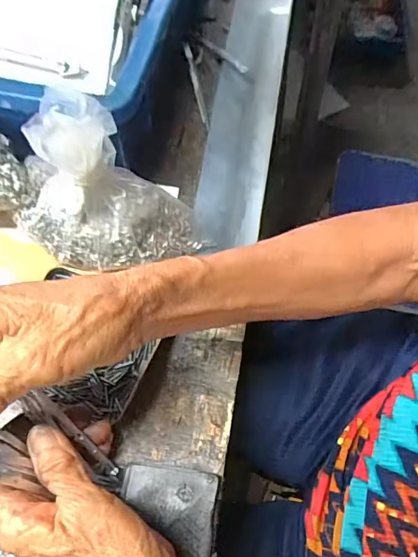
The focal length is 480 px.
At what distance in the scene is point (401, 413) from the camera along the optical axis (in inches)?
10.57

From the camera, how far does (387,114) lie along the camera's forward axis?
1491mm

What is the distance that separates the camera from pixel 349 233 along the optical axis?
0.980ft

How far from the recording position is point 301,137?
1.40m

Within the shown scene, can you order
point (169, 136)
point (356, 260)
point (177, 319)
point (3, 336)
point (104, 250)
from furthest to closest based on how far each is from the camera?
point (169, 136), point (104, 250), point (356, 260), point (177, 319), point (3, 336)

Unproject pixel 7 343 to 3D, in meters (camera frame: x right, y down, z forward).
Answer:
(-0.086, 0.030, 0.211)

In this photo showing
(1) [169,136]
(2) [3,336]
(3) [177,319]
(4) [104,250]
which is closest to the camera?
(2) [3,336]

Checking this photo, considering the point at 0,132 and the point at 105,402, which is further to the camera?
the point at 0,132

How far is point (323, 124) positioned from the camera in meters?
1.45

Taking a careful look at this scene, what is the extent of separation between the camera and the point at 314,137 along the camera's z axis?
1412mm

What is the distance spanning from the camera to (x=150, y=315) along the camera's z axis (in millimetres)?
242

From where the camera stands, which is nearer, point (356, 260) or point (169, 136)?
point (356, 260)

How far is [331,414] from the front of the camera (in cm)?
37.1

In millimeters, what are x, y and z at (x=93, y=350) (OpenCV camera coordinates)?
(-51, 34, 217)

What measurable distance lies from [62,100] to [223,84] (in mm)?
196

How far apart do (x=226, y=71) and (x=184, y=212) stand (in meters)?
0.17

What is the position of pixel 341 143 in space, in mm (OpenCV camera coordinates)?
(367, -340, 1430)

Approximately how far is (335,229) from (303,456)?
18.9 centimetres

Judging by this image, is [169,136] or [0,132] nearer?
[0,132]

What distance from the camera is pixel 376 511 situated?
25.5 cm

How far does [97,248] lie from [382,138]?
1280 mm

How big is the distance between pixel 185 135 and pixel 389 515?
0.34m

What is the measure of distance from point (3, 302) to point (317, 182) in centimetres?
124.9
